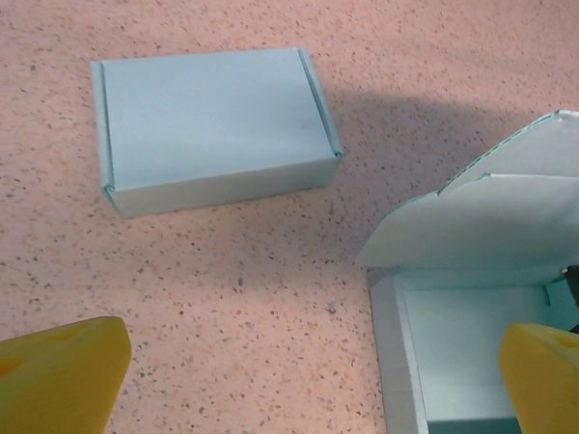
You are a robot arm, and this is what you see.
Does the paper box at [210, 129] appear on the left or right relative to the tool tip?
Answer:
left
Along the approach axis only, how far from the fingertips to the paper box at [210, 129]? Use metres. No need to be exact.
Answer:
Something like 0.17 meters.
